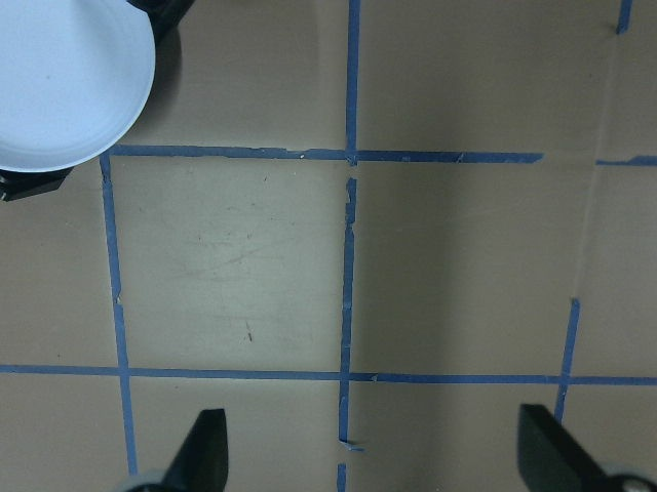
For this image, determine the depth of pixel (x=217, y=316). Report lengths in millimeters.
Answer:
505 millimeters.
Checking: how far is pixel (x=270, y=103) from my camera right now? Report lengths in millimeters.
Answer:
450 millimeters.
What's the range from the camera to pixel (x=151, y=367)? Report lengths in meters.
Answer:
0.520 meters.
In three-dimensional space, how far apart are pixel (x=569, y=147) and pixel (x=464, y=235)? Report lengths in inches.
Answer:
5.1 inches.
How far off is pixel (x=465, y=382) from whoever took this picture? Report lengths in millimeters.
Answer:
524 millimeters.
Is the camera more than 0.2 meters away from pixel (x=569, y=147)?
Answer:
Yes.
